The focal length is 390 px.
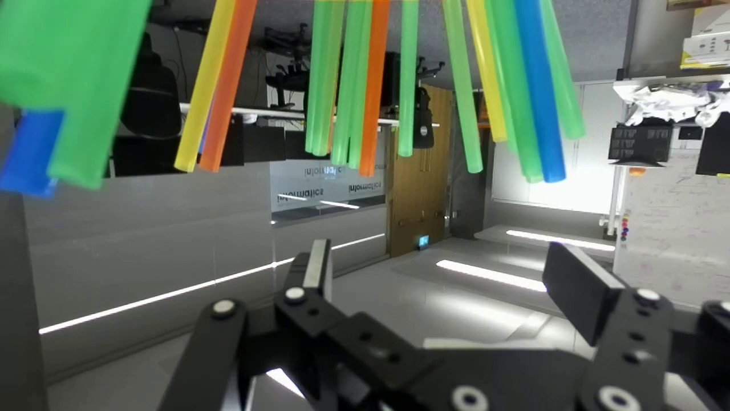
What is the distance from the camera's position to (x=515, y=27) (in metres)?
0.14

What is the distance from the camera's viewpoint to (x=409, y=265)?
5.55 m

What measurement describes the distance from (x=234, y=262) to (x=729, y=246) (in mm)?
3837

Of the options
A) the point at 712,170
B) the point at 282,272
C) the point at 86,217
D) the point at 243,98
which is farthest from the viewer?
the point at 282,272

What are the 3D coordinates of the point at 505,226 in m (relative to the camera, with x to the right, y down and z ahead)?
(2.567, 0.382, 6.848)

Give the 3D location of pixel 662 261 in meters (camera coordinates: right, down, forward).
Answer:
(1.779, 0.328, 2.288)

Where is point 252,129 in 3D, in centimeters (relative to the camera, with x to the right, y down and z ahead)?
(-101.4, -71.8, 372.3)

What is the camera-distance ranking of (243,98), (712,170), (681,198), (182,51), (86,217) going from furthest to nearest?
(243,98) → (182,51) → (86,217) → (681,198) → (712,170)

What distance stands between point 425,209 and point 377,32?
637.3 centimetres

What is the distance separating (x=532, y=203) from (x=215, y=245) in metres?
5.00

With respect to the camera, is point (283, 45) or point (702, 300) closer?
point (702, 300)

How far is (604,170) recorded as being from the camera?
5.61 m

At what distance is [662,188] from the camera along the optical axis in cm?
222.4

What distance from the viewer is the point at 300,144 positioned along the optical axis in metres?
4.22

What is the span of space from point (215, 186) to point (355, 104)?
12.682ft

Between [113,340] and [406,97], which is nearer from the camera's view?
[406,97]

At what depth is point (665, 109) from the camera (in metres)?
1.63

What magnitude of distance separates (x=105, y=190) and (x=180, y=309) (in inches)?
50.48

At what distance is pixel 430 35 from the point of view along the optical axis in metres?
3.48

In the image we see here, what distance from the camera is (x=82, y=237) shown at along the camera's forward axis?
3.05m

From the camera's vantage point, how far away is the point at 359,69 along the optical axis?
20.0 centimetres

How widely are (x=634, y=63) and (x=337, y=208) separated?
3814 mm

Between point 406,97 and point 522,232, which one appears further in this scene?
point 522,232
